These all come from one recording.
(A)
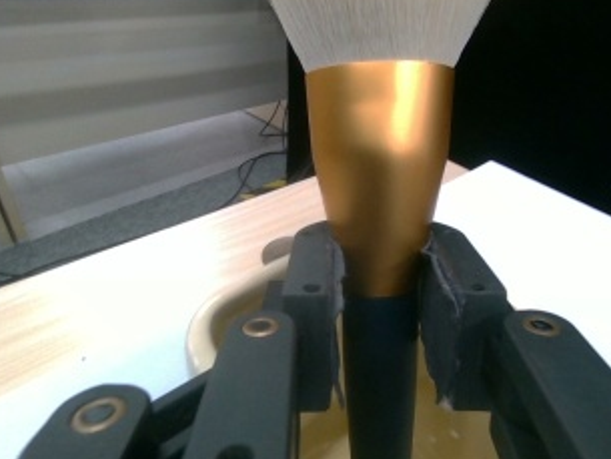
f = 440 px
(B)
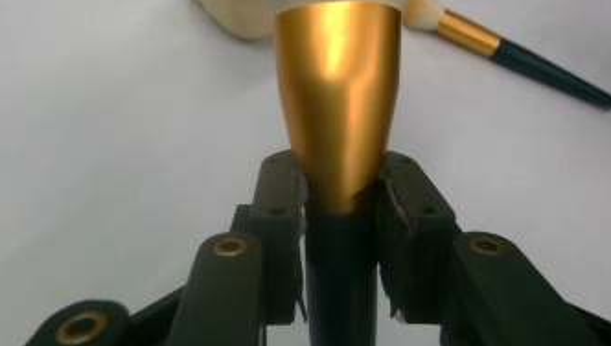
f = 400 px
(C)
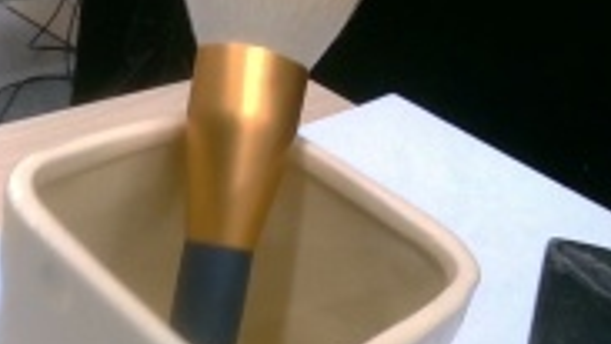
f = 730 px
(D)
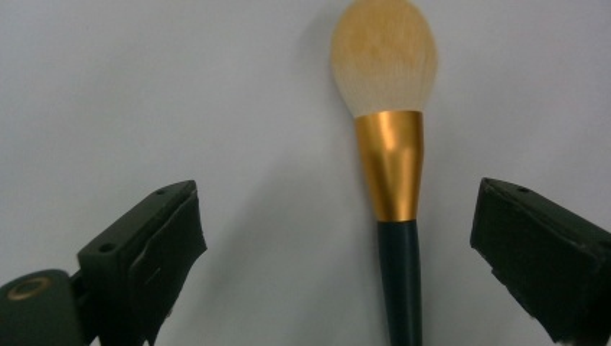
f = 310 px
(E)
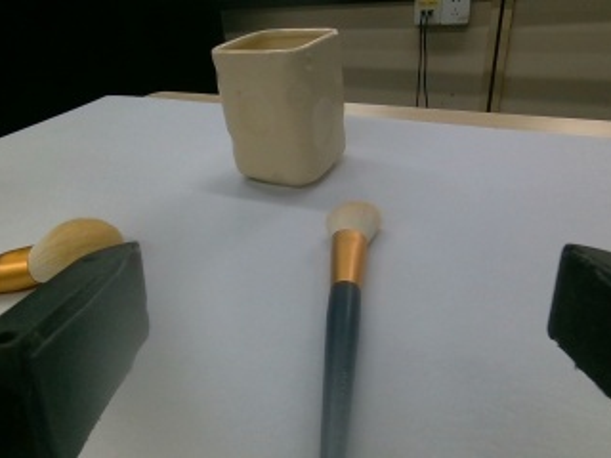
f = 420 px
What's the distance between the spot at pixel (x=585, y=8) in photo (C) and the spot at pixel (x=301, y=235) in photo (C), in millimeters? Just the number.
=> 656
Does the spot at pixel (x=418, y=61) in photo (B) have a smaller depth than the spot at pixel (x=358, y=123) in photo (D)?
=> No.
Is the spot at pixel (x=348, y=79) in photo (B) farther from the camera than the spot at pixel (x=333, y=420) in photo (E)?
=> No.
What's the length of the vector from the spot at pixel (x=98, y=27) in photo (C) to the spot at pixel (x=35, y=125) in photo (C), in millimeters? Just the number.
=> 930
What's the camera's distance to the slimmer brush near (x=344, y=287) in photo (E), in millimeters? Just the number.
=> 218
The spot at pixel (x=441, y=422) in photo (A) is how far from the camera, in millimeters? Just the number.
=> 162
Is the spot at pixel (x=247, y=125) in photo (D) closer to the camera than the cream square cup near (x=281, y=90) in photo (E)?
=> Yes.
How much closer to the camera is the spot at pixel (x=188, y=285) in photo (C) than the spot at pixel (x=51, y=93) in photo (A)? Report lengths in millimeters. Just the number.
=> 996
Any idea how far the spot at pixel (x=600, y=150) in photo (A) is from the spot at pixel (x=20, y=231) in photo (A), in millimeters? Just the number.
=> 1430
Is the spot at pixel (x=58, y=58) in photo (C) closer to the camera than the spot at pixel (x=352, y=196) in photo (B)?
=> No.
